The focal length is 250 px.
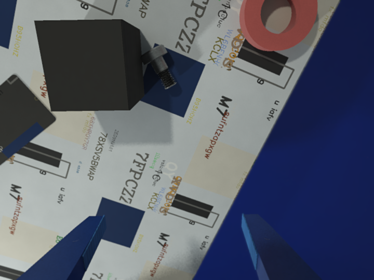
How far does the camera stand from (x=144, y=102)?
242mm

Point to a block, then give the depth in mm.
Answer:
(91, 64), 165 mm

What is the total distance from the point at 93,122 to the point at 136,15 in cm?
10.6

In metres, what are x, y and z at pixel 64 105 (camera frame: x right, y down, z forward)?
(-0.083, -0.024, 0.174)

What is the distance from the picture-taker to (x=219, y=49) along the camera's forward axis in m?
0.227

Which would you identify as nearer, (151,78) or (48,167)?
(151,78)

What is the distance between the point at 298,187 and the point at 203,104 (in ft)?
2.799

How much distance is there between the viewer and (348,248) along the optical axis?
1.055 m

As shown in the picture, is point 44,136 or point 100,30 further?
point 44,136

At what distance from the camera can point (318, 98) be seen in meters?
0.855

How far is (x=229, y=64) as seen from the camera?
0.232m

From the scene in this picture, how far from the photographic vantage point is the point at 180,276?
0.310m

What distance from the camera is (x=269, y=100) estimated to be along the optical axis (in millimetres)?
242

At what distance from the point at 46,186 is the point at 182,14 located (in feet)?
0.721

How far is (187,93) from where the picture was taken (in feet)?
0.787

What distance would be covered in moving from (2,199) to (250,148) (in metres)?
0.270

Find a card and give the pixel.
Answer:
(19, 117)

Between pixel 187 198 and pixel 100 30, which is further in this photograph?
pixel 187 198

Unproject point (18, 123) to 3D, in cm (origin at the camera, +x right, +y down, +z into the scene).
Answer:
(-16.3, -1.6, 24.7)

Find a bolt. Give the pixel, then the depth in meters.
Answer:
(159, 64), 0.215 meters
